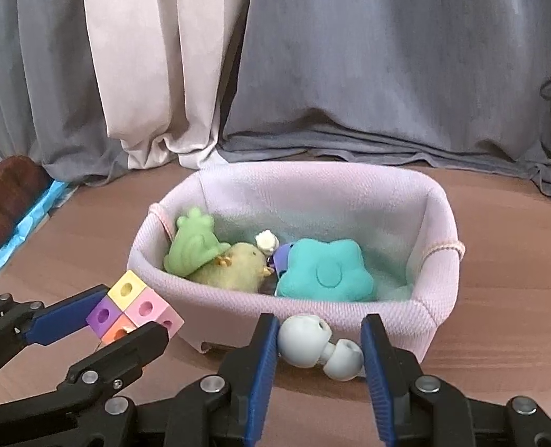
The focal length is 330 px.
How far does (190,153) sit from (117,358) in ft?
1.64

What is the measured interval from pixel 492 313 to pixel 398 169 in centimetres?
16.4

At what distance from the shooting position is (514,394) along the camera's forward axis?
0.592ft

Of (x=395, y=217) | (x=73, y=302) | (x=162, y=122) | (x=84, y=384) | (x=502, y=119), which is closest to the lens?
(x=84, y=384)

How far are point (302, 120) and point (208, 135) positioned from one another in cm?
16.1

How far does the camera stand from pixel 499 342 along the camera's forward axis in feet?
0.72

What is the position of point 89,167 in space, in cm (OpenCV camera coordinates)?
(-39.4, -11.8, 59.5)

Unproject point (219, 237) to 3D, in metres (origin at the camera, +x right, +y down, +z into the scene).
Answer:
(-0.055, 0.013, 0.311)

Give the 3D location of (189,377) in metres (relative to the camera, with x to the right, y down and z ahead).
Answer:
(-0.079, 0.133, 0.257)

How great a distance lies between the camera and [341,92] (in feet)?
1.40

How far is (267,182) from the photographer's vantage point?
282 millimetres

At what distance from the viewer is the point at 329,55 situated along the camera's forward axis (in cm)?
38.3

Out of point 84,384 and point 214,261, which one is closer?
point 84,384

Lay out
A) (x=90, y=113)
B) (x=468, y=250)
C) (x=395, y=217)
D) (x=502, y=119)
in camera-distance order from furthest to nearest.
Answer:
(x=90, y=113)
(x=502, y=119)
(x=468, y=250)
(x=395, y=217)

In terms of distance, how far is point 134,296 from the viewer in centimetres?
15.1

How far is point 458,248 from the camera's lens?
0.17 m

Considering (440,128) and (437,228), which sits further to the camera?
(440,128)

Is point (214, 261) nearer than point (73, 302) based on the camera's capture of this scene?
No

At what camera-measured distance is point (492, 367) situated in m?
0.20

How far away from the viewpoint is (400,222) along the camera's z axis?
0.24 meters

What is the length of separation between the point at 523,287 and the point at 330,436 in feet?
0.79

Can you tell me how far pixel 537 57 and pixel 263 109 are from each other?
15.88 inches

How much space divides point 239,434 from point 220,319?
13.8cm
